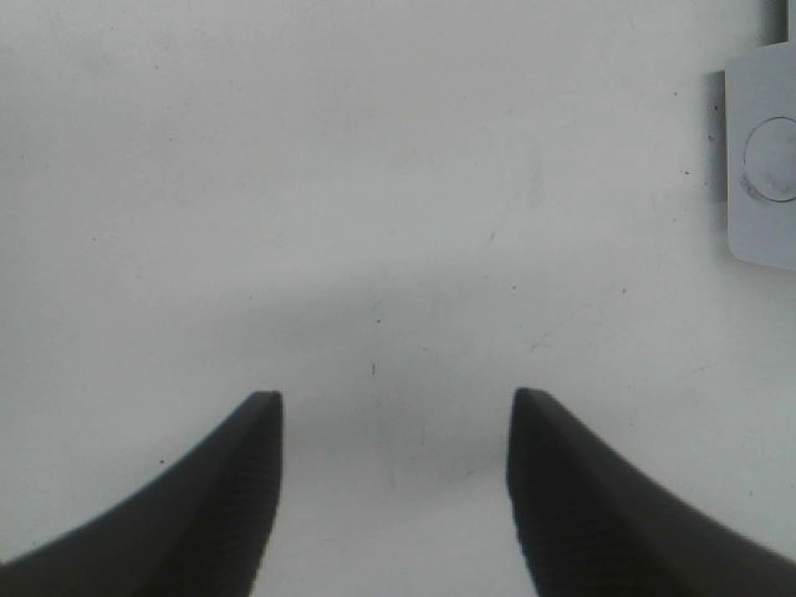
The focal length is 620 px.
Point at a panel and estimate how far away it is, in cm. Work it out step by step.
Position in the image: (760, 162)
Edges: (761, 49), (761, 263)
Apparent size = 263 - 49 = 214 px
Actual size ≈ 9.3 cm
Depth = focal length × actual size / apparent size = 620 × 9.3 / 214 = 26.9 cm
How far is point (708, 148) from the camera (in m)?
0.310
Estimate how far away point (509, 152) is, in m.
0.283
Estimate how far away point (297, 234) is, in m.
0.264
